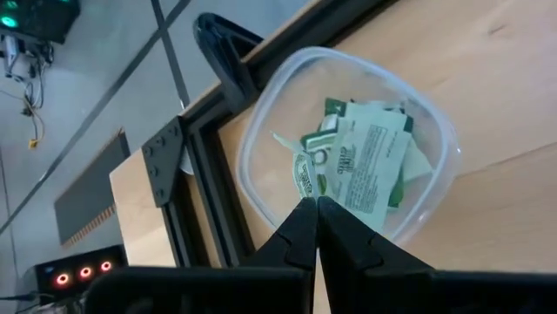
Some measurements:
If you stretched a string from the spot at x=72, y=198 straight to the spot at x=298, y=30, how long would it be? 2.8 m.
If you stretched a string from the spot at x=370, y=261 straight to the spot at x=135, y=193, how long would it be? 0.3 m.
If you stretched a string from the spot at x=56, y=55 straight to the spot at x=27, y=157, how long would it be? 1.2 m.
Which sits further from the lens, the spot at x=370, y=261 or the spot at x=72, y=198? The spot at x=72, y=198.
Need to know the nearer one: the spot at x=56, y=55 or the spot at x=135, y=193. The spot at x=135, y=193.
